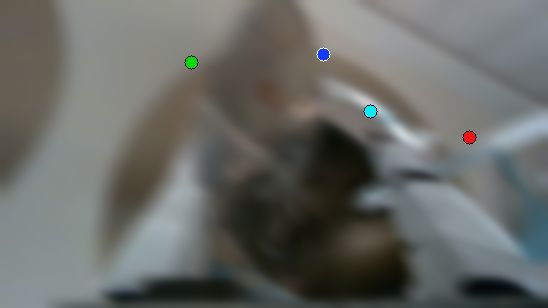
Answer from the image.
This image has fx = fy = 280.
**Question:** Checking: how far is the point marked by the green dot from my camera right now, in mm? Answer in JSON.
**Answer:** {"value_mm": 207}

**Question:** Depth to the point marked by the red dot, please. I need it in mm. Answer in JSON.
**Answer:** {"value_mm": 325}

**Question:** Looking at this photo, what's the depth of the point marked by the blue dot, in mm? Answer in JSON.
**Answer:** {"value_mm": 271}

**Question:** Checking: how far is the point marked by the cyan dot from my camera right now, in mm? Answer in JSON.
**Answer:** {"value_mm": 264}

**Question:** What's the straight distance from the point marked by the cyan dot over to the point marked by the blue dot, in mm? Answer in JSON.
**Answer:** {"value_mm": 73}

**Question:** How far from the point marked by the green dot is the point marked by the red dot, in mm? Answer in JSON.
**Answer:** {"value_mm": 320}

